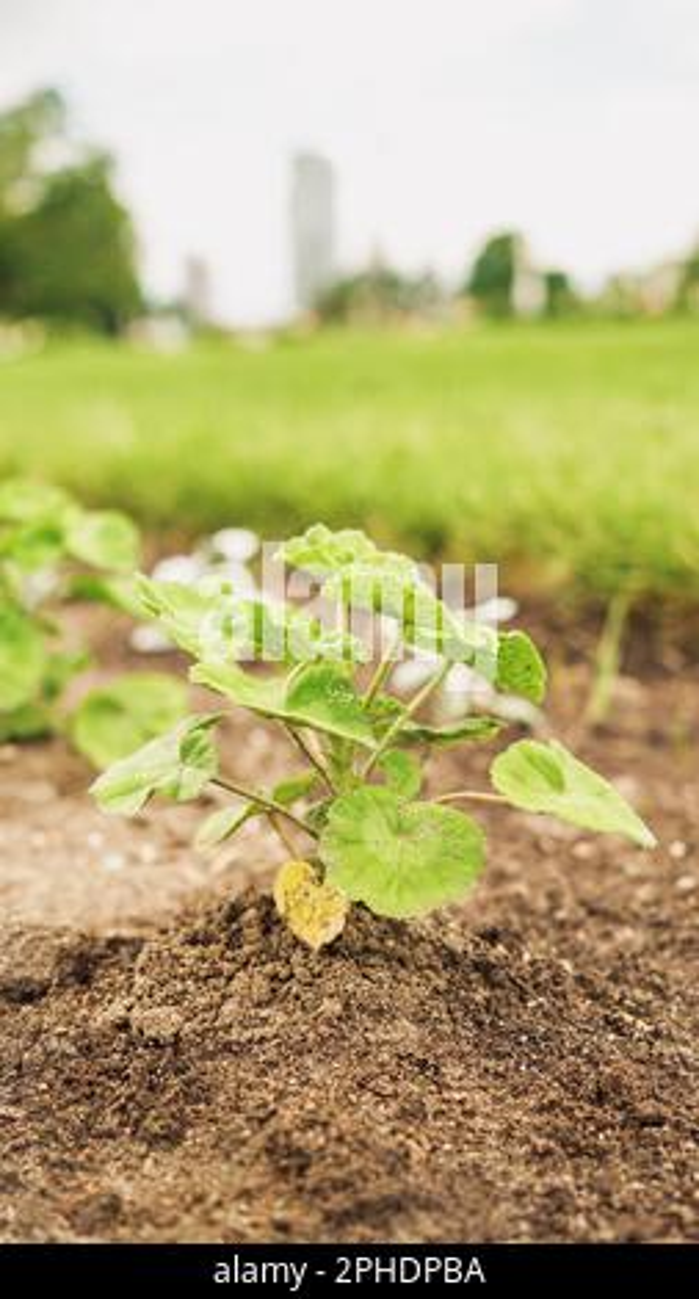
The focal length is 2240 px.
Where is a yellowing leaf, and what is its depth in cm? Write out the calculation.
Location: (310, 905)
Endpoints: (283, 866), (332, 941)
Span in the image = √((332 − 283)² + (941 − 866)²) = 90 px
Real span ≈ 3.7 cm
Depth = focal length × real span ÷ span in the image = 2240 × 3.7 ÷ 90 = 92.1 cm
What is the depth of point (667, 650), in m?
1.486
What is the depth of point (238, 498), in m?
1.786
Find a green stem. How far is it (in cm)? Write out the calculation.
Location: (609, 656)
Endpoints: (592, 725), (625, 587)
Span in the image = √((625 − 592)² + (725 − 587)²) = 142 px
Real span ≈ 8.8 cm
Depth = focal length × real span ÷ span in the image = 2240 × 8.8 ÷ 142 = 138.8 cm
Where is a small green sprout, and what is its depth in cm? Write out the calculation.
Location: (355, 736)
Endpoints: (145, 609), (647, 847)
Span in the image = √((647 − 145)² + (847 − 609)²) = 556 px
Real span ≈ 22.2 cm
Depth = focal length × real span ÷ span in the image = 2240 × 22.2 ÷ 556 = 89.4 cm
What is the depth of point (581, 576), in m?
1.508
